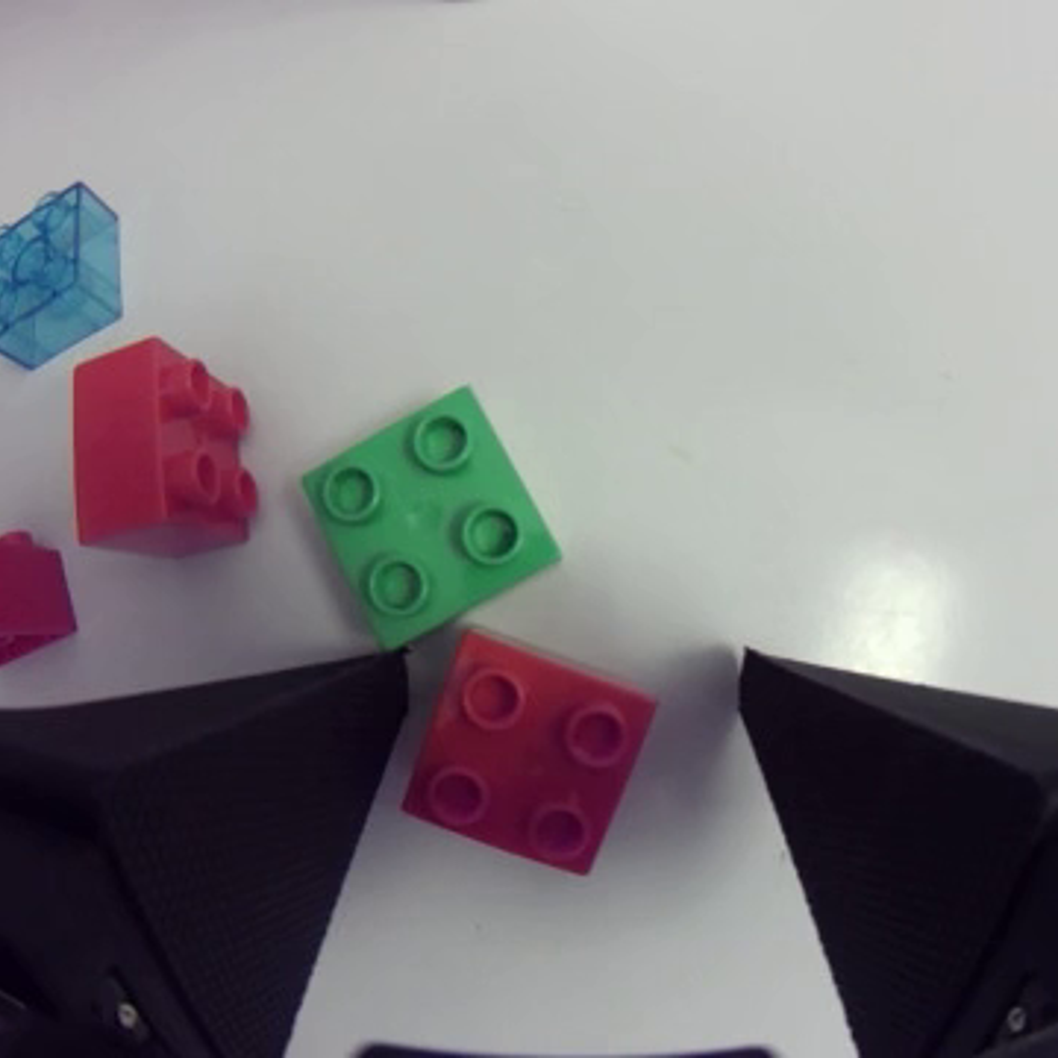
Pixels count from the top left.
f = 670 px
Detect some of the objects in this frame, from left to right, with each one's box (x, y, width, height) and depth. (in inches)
1. red toy brick: [73, 338, 186, 217]; 3.4 in
2. green toy brick: [303, 388, 258, 261]; 4.0 in
3. red toy brick: [403, 632, 252, 241]; 3.8 in

